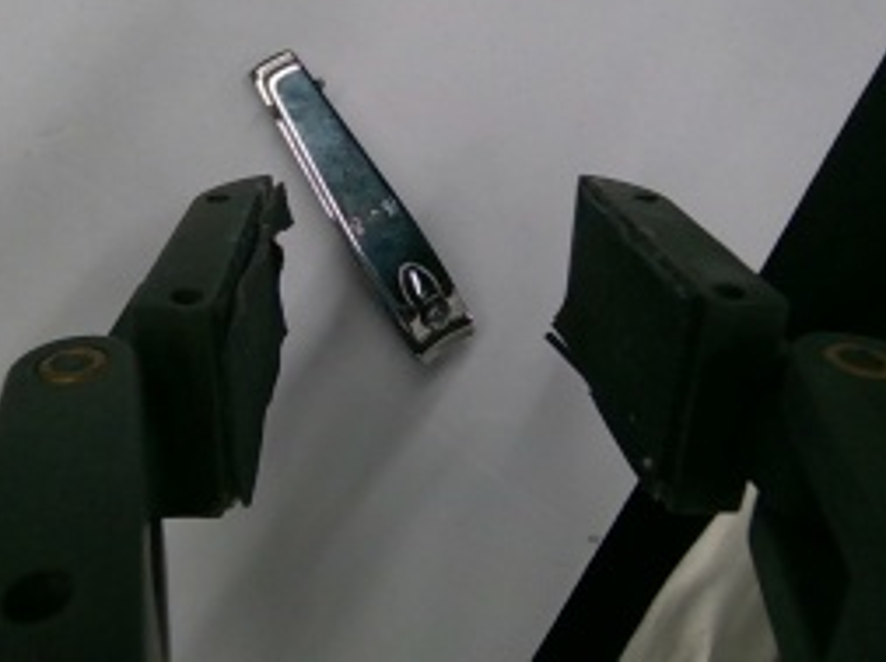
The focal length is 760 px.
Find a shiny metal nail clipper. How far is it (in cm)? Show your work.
Location: (355, 194)
Endpoints: (272, 57), (446, 340)
Size in the image = sqrt((446 - 272)**2 + (340 - 57)**2) = 332 px
Real size ~ 5.8 cm
Distance = focal length * real size / size in the image = 760 * 5.8 / 332 = 13.3 cm
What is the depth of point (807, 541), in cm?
6.9
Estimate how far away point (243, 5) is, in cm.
13.4
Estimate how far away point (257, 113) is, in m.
0.133
